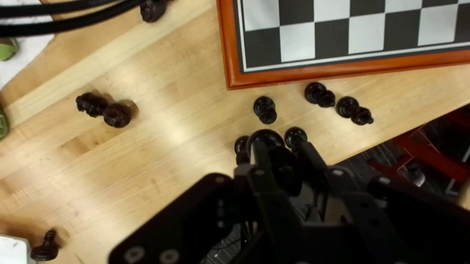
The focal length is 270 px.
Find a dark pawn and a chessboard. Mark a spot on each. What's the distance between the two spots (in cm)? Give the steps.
Dark pawn: at (92, 103), depth ≈ 34.3 cm
Chessboard: at (297, 40), depth ≈ 31.6 cm
Difference across the image ≈ 26.5 cm
Depth difference = 34.3 - 31.6 = 2.7 cm
Distance = √(difference across the image² + depth difference²) = √(26.5² + 2.7²) = 26.6 cm
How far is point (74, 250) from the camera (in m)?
0.448
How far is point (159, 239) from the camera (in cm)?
8.4
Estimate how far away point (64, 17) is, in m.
0.330
